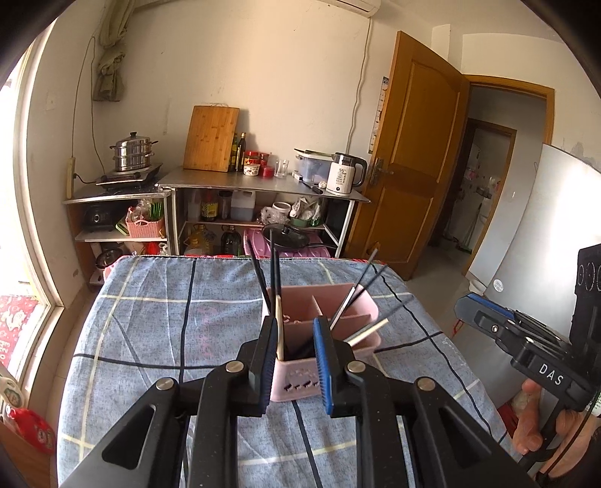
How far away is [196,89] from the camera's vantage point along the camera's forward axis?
1.075 metres

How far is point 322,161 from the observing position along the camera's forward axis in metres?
1.341

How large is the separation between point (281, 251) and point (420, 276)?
1601mm

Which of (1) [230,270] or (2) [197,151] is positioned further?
(2) [197,151]

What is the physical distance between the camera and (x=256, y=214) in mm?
1585

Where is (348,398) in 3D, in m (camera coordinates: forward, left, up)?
(0.066, -0.017, -0.045)

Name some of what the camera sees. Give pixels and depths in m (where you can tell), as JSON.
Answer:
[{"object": "steamer pot", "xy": [133, 152], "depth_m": 0.927}, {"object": "pink divided utensil holder", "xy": [340, 300]}, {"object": "table stand metal shelves", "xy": [259, 184], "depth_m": 1.212}, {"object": "kettle", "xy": [344, 175], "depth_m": 1.204}, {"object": "wooden door", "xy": [409, 150], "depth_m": 1.292}, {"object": "blue checked tablecloth", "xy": [158, 323], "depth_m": 0.355}]

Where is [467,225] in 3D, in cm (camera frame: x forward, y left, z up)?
(307.6, -283.2, 62.8)

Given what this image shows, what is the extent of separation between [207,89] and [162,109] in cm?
32.4

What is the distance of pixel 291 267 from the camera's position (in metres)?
0.585

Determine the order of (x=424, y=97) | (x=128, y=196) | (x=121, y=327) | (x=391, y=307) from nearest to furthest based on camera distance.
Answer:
1. (x=121, y=327)
2. (x=391, y=307)
3. (x=128, y=196)
4. (x=424, y=97)

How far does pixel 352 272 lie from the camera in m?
0.621

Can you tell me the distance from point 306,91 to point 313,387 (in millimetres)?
1656

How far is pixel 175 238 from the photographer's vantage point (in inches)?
46.04

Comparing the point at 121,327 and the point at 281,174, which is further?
the point at 281,174

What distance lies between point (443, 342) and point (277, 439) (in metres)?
0.413

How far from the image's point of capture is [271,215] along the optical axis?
1544mm

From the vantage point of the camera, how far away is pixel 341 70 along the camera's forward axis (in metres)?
1.196
